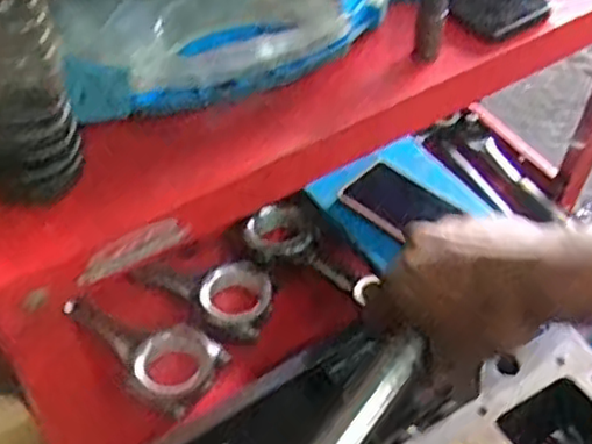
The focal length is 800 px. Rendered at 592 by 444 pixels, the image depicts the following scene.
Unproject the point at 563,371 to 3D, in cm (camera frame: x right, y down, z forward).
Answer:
(17.5, 9.8, 50.6)

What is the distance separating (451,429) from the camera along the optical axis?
1.608 feet

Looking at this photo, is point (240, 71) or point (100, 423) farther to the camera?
point (100, 423)

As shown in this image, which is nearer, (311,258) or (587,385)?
(587,385)

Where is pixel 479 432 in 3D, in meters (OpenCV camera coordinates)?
(0.115, 0.132, 0.487)

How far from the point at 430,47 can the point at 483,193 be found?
356 mm

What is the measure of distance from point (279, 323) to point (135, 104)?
0.37 m

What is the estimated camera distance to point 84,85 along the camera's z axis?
51.8cm

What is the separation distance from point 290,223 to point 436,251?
1.601 feet

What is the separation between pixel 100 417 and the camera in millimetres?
703

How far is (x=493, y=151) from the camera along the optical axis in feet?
3.28

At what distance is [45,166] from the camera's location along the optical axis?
1.613 feet

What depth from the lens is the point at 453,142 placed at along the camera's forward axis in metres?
1.01

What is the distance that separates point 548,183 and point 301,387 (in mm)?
418

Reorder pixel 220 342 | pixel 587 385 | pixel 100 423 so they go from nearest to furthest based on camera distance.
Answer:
pixel 587 385
pixel 100 423
pixel 220 342

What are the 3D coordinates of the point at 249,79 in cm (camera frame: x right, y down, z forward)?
(-3.1, -9.6, 54.4)

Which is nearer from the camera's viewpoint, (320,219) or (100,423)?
(100,423)

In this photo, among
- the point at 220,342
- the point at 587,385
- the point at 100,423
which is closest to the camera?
the point at 587,385

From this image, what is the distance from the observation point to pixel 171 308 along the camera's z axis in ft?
2.81

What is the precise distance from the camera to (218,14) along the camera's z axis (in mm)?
576

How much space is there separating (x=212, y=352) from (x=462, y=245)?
446mm

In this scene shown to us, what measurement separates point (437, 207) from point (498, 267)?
19.69 inches

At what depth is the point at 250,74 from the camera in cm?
54.5
